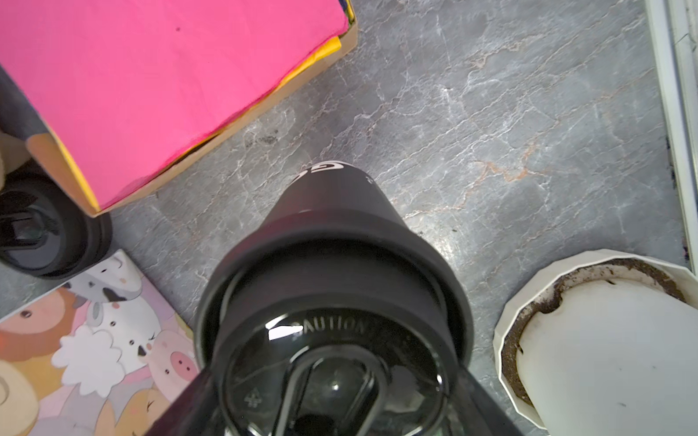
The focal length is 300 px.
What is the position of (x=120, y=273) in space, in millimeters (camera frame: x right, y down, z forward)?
(-194, 44, 240)

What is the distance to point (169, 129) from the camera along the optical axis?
17.4cm

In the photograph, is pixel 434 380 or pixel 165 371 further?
pixel 165 371

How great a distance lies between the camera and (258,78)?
164mm

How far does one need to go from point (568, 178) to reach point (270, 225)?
243 mm

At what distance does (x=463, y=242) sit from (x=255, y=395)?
20.7 cm

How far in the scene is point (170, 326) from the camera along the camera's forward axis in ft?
0.847

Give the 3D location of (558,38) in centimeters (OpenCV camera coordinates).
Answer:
(14.0, -11.3, 20.5)

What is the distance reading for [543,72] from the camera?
0.211 meters

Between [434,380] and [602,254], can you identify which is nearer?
[434,380]

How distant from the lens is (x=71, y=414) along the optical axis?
169mm

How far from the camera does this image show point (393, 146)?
227 mm

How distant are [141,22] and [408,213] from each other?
0.212 m

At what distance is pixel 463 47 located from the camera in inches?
8.12

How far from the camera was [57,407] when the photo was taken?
6.51 inches

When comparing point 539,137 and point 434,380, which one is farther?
point 539,137

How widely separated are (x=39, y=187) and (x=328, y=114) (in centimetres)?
22.6
